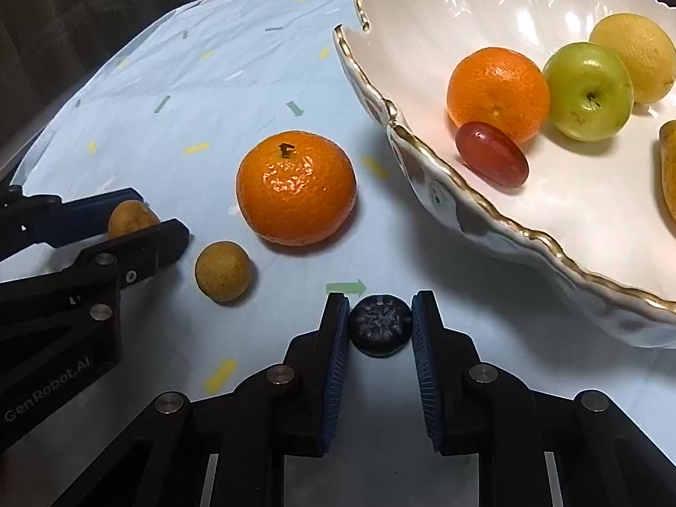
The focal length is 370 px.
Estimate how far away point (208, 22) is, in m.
0.295
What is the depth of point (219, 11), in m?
0.310
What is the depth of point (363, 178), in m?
0.167
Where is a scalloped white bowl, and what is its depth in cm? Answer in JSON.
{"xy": [586, 218], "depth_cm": 13.8}
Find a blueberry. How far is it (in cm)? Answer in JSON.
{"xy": [381, 322], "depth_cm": 11.5}
